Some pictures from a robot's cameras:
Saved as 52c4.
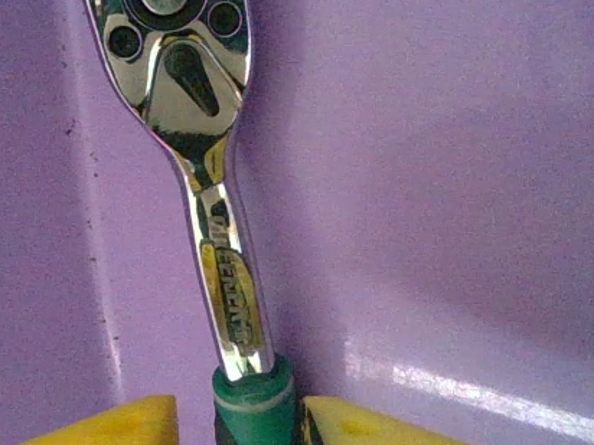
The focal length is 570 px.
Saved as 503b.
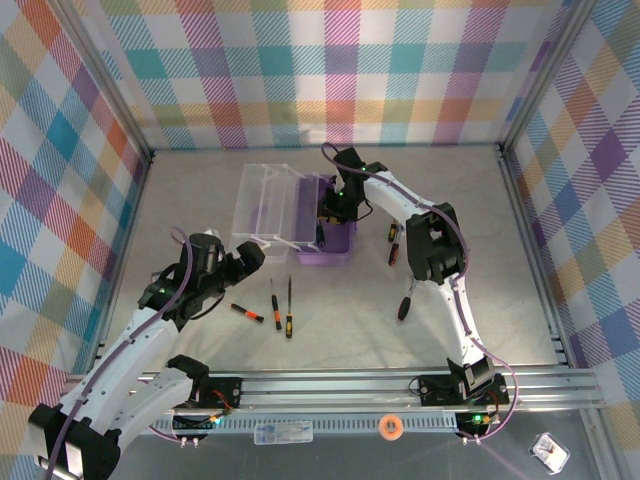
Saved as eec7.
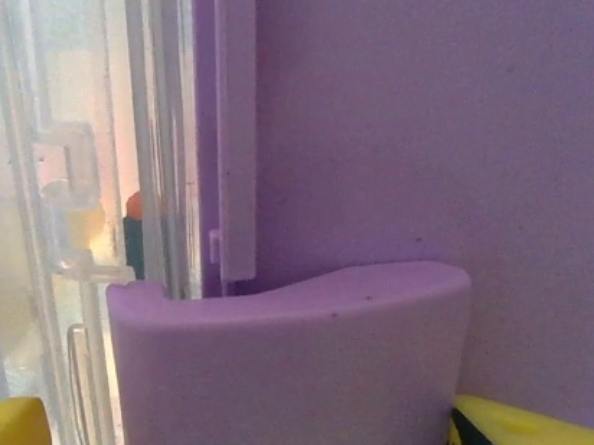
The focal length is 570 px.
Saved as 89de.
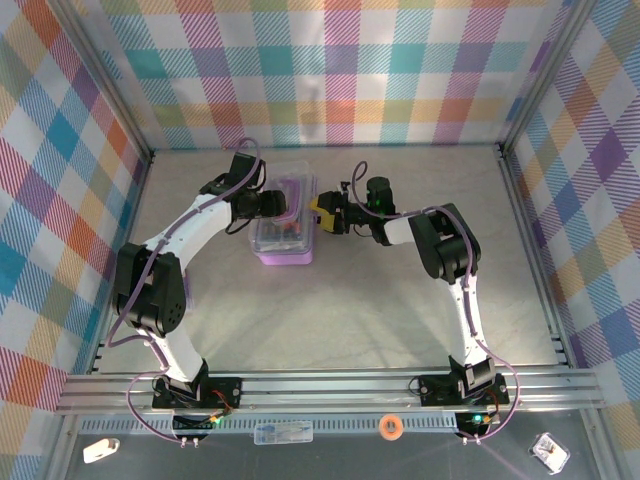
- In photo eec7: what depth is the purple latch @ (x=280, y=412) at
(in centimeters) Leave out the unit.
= 7.8
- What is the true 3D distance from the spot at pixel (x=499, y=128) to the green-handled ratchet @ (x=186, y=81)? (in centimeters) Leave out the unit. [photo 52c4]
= 5.1
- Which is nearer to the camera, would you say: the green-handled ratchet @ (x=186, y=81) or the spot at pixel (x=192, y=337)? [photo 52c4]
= green-handled ratchet @ (x=186, y=81)
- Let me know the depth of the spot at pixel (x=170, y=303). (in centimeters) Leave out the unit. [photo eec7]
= 7.6
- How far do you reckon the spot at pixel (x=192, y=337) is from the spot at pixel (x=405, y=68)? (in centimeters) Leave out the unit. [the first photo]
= 8.3
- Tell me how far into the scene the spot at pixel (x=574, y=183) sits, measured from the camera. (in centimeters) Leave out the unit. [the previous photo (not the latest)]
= 8.6
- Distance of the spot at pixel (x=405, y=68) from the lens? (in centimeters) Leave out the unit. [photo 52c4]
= 9.5
